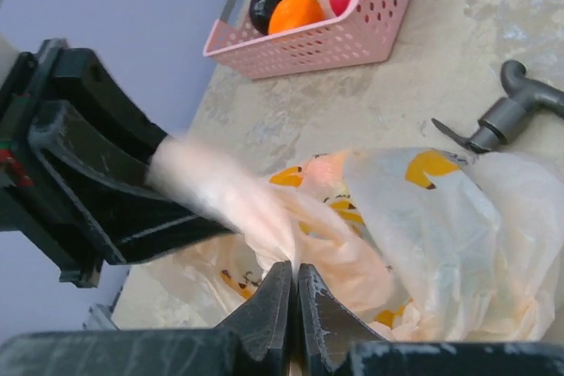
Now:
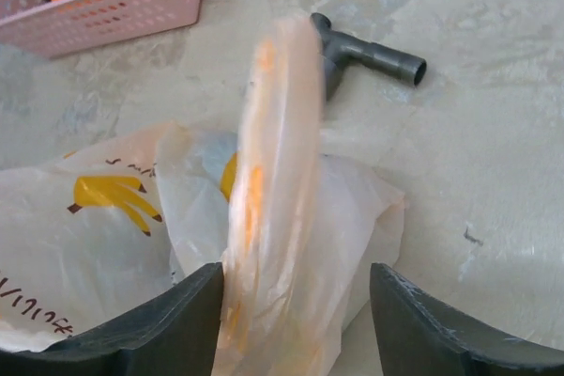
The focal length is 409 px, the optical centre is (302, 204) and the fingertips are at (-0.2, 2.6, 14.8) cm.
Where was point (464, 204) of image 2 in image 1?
out of view
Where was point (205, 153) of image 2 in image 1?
[387, 161]
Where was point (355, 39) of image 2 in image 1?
[551, 89]
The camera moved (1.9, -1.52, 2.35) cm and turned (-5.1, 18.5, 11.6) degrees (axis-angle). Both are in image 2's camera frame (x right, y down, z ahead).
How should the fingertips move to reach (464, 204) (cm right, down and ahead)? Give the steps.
Same point in image 1: out of view, so can't triangulate
Depth by eye ~ 26.5 cm
Right of the camera = (x - centre x) * depth / focal length = (464 - 302) * 26.5 / 409 = 10.5 cm
Down from the camera = (y - centre y) * depth / focal length = (204 - 204) * 26.5 / 409 = 0.0 cm
From the fingertips = (right, down, depth) - fingertips = (10.5, 0.0, 26.5) - (-0.2, 2.6, 14.8) = (10.7, -2.6, 11.7) cm
Between the fingers? no
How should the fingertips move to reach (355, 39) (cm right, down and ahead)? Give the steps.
Same point in image 1: (551, 89)
Lens distortion: small, but the parallax is too slight for a reliable depth
Depth by eye ~ 30.1 cm
Right of the camera = (x - centre x) * depth / focal length = (355 - 302) * 30.1 / 409 = 3.9 cm
Down from the camera = (y - centre y) * depth / focal length = (39 - 204) * 30.1 / 409 = -12.1 cm
From the fingertips = (right, down, depth) - fingertips = (3.9, -12.1, 30.1) - (-0.2, 2.6, 14.8) = (4.1, -14.7, 15.3) cm
Between the fingers? no
